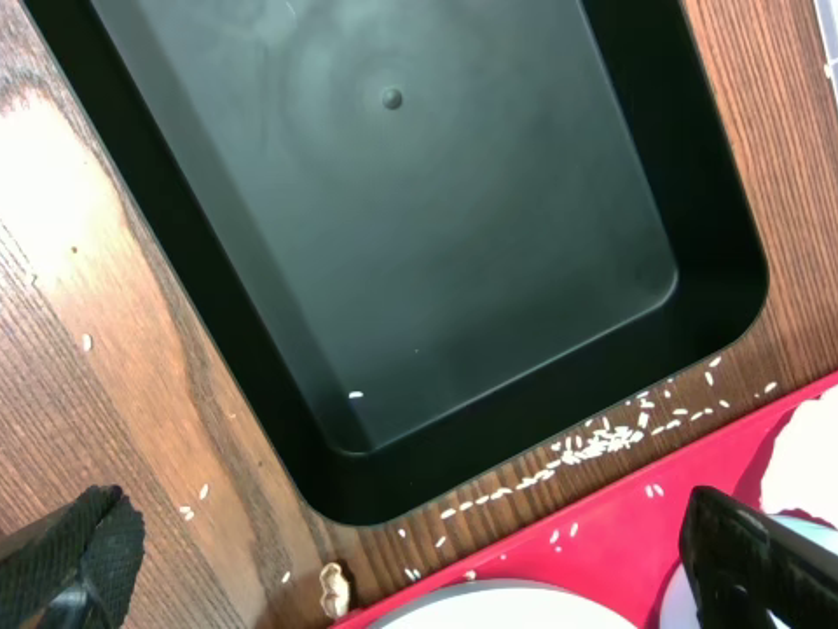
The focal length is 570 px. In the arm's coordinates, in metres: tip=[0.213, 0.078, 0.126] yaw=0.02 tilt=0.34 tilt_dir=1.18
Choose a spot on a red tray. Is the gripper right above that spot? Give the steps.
Red tray: pixel (613, 565)
Spot straight below the gripper: (360, 351)
Error right in the image ≈ 0.117 m
Error up in the image ≈ -0.104 m
Image right, in the arm's axes = (cos(yaw), sin(yaw)) = (cos(0.02), sin(0.02)) = (1.000, 0.020)
Image up, in the arm's axes = (-sin(yaw), cos(yaw)) = (-0.020, 1.000)
Move = error right × image right + error up × image up = 0.117 × (1.000, 0.020) + (-0.104) × (-0.020, 1.000) = (0.119, -0.102) m
Goal = tip + move = (0.213, 0.078) + (0.119, -0.102) = (0.332, -0.024) m
Length of the move = √(0.119² + (-0.102)²) = 0.157 m
Lined up (within 0.02 m)? 0.157 ≥ 0.02, so no
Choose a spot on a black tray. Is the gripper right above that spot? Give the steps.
Black tray: pixel (442, 159)
Spot straight below the gripper: (360, 351)
Error right in the image ≈ 0.033 m
Error up in the image ≈ 0.075 m
Image right, in the arm's axes = (cos(yaw), sin(yaw)) = (cos(0.02), sin(0.02)) = (1.000, 0.020)
Image up, in the arm's axes = (-sin(yaw), cos(yaw)) = (-0.020, 1.000)
Move = error right × image right + error up × image up = 0.033 × (1.000, 0.020) + 0.075 × (-0.020, 1.000) = (0.032, 0.076) m
Goal = tip + move = (0.213, 0.078) + (0.032, 0.076) = (0.245, 0.154) m
Length of the move = √(0.032² + 0.076²) = 0.082 m
Lined up (within 0.02 m)? 0.082 ≥ 0.02, so no
